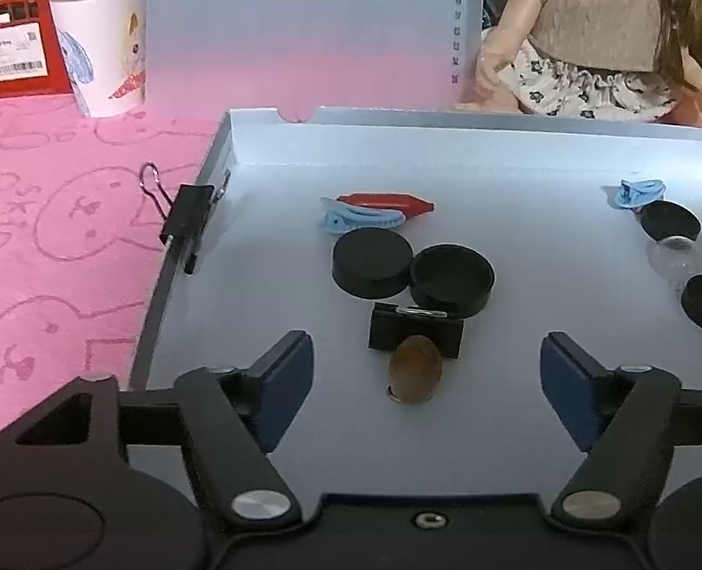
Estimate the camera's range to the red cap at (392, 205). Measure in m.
Estimated at 0.260 metres.

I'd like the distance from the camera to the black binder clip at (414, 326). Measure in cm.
About 20.2 centimetres.

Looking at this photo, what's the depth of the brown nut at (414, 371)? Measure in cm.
About 18.6 centimetres from the camera.

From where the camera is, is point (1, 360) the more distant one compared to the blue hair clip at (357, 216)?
Nope

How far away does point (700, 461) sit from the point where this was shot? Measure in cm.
Roughly 16.4 centimetres from the viewpoint.

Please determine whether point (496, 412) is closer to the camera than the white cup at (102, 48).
Yep

